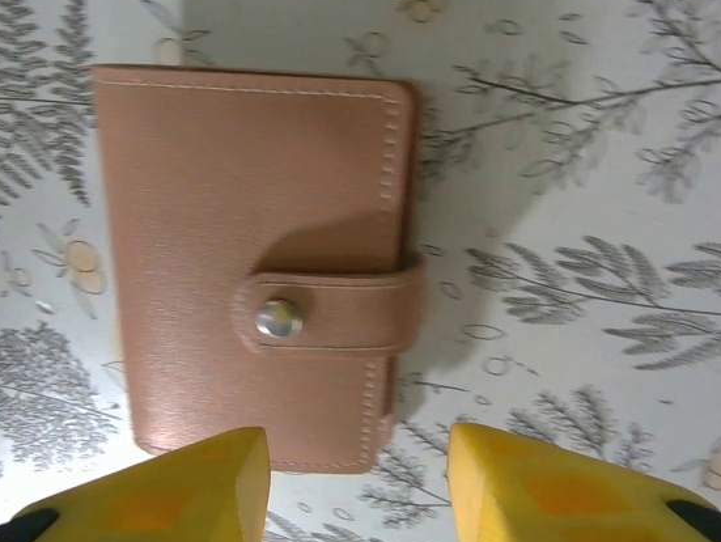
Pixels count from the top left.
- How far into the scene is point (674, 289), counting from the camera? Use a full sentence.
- Point (674, 289) has a depth from the camera of 12.8cm.
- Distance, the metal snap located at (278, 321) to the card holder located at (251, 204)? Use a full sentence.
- The distance of the metal snap located at (278, 321) from the card holder located at (251, 204) is about 2.7cm.
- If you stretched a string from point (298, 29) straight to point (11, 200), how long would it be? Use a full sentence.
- Taking depth into account, point (298, 29) and point (11, 200) are 10.1cm apart.
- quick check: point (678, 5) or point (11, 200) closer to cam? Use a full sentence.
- Of point (678, 5) and point (11, 200), the camera is closer to point (678, 5).
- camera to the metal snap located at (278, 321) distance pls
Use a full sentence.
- Measured from the camera, the metal snap located at (278, 321) is 11.6cm away.
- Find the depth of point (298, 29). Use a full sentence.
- Looking through the camera, point (298, 29) is about 12.0cm away.
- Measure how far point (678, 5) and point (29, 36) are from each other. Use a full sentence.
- The real-world distance between point (678, 5) and point (29, 36) is approximately 15.8cm.
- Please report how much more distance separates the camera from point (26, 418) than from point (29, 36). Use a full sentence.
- Along the optical axis, point (26, 418) is offset behind point (29, 36) by 4.9cm.
